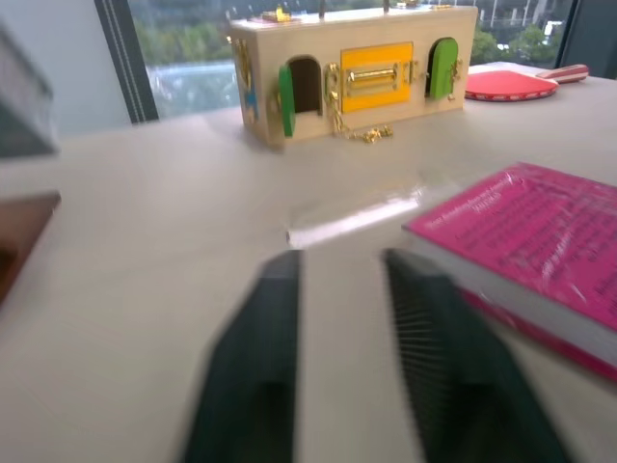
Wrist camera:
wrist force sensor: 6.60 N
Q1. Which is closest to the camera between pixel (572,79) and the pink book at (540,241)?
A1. the pink book at (540,241)

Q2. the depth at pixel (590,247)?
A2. 214mm

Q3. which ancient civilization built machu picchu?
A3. the inca built machu picchu in the 15th century.

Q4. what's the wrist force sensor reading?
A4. 6.60 N

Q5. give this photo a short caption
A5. robot gripper over a cluttered tabletop by a window

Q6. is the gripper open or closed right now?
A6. it's open, with a gap between the two fingers.

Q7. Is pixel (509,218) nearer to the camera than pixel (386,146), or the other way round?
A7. pixel (509,218)

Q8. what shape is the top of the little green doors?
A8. rounded, like an arch

